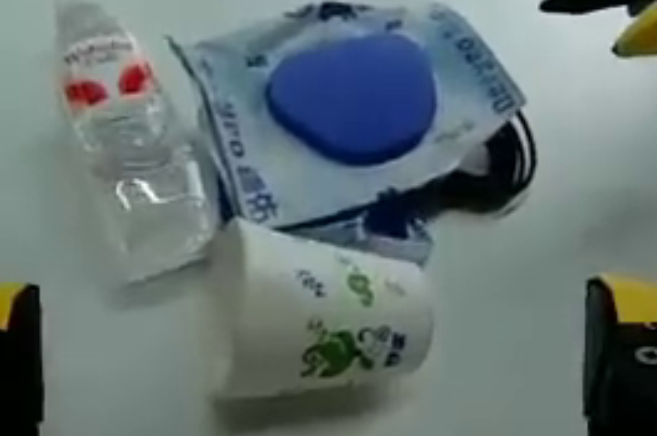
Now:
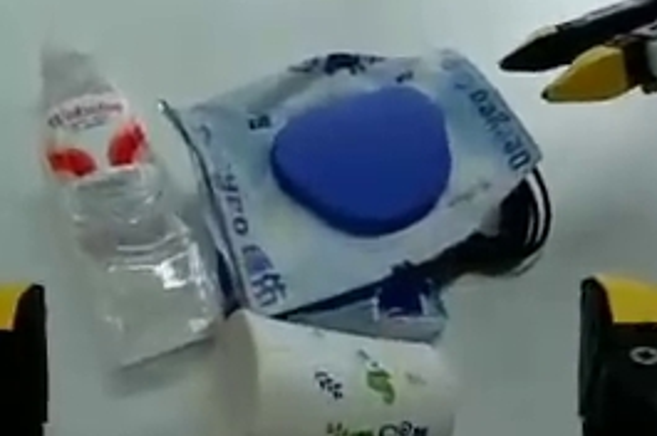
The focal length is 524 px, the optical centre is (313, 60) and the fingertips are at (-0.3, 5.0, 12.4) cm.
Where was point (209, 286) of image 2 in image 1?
[208, 205]
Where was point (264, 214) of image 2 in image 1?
[259, 140]
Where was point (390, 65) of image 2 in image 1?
[379, 14]
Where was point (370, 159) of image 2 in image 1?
[360, 97]
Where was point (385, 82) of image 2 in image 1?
[375, 29]
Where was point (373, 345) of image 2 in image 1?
[357, 257]
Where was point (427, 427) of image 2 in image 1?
[406, 334]
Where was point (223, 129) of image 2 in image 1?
[223, 65]
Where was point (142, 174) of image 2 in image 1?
[149, 105]
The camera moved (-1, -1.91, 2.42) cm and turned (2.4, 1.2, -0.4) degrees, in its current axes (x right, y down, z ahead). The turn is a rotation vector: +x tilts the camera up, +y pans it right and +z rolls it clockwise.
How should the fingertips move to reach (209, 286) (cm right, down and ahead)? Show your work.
Same point in image 1: (208, 205)
Lens distortion: too large to triangulate
Depth ≈ 19.9 cm
Right of the camera ≈ -4.3 cm
Down from the camera ≈ 9.3 cm
From the fingertips = (right, down, depth) - fingertips = (-4.3, 9.3, 19.9) - (-0.3, 5.0, 12.4) = (-4.0, 4.3, 7.5) cm
Between the fingers? no
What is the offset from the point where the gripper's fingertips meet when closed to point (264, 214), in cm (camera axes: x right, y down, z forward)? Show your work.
Same point in image 1: (259, 140)
Lens distortion: too large to triangulate
Depth ≈ 22.6 cm
Right of the camera ≈ -2.2 cm
Down from the camera ≈ 6.9 cm
From the fingertips = (right, down, depth) - fingertips = (-2.2, 6.9, 22.6) - (-0.3, 5.0, 12.4) = (-1.9, 1.9, 10.2) cm
Between the fingers? no
